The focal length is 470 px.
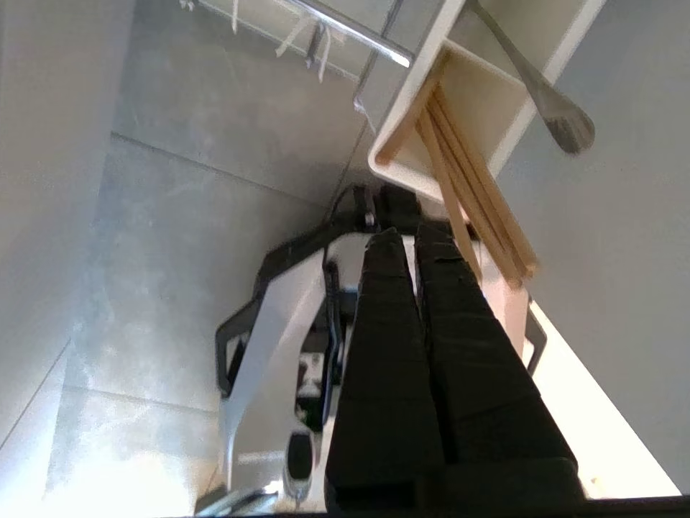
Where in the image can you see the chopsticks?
(476, 208)

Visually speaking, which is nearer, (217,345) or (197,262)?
(217,345)

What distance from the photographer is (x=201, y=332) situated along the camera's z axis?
1052 mm

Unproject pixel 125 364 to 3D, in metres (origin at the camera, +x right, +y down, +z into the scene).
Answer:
(-0.497, 0.240, 1.089)

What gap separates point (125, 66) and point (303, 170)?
325 millimetres

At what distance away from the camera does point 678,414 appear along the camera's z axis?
6.41 inches

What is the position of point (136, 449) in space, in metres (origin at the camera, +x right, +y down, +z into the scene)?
(-0.543, 0.498, 1.248)

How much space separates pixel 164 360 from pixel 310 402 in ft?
1.327

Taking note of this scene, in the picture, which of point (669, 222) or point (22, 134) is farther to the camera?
point (22, 134)

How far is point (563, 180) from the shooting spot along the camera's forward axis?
0.243 metres

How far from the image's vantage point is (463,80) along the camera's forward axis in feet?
0.956

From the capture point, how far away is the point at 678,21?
202mm

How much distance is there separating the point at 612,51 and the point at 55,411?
126.0 centimetres

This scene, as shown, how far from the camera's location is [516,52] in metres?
0.266

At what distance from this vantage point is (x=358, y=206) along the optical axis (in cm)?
70.5

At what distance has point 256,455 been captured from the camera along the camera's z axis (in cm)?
89.6

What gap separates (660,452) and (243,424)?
78.4cm

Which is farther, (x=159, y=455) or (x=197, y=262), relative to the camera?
(x=159, y=455)
